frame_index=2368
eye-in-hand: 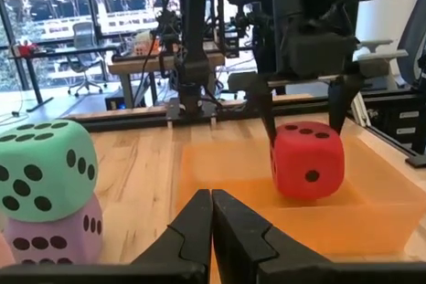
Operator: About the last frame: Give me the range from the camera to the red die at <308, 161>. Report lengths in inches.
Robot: 13.8 in
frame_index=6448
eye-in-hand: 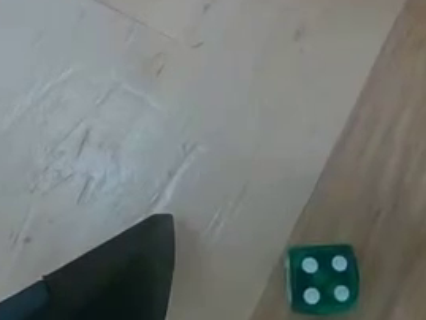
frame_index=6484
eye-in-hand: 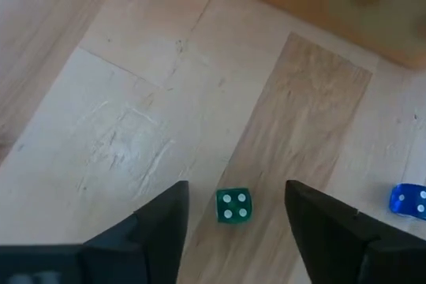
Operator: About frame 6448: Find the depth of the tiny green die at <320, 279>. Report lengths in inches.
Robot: 4.0 in
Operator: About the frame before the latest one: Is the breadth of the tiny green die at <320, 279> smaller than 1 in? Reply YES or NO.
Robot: YES
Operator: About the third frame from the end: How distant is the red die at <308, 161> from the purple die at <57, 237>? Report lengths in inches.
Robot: 11.4 in
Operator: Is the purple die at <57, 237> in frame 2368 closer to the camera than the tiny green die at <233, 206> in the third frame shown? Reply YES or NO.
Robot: NO
